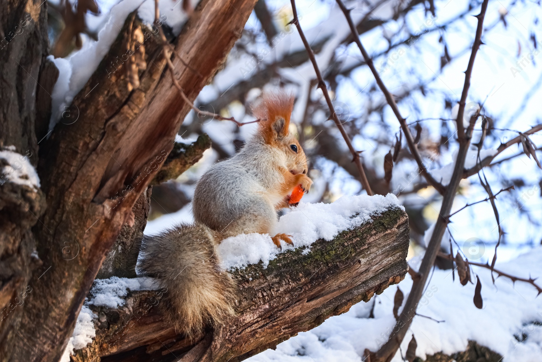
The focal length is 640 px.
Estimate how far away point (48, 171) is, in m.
0.592
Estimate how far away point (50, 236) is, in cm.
58.6
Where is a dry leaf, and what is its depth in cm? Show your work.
Pixel: (478, 294)
Edge pixels: (477, 275), (478, 309)
Apparent span = sqrt((478 - 477)^2 + (309 - 275)^2) = 34 px
Real span ≈ 4.4 cm
Depth = focal length * real span / apparent span = 640 * 4.4 / 34 = 82.8 cm
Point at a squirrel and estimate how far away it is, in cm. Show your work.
Pixel: (227, 216)
Edge pixels: (166, 316), (292, 96)
Apparent span = sqrt((292 - 166)^2 + (316 - 96)^2) = 254 px
Real span ≈ 33.0 cm
Depth = focal length * real span / apparent span = 640 * 33.0 / 254 = 83.1 cm
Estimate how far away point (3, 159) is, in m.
0.558
